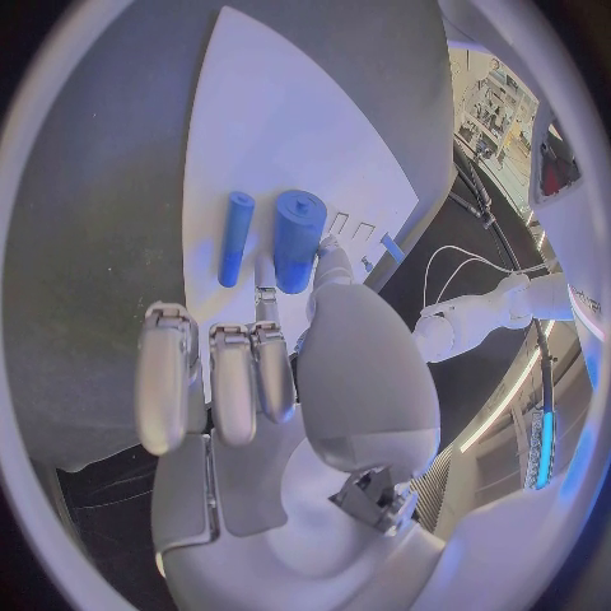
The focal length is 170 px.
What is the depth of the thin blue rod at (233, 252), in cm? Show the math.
True size ≈ 5.0 cm
Endpoints: (229, 287), (242, 194)
Size in the image = √((242 - 229)² + (287 - 194)²) = 94 px
Depth = focal length · true size / size in the image = 170 · 5.0 / 94 = 9.0 cm
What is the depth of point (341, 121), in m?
0.089
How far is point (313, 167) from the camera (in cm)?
10.4
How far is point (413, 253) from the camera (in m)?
0.661
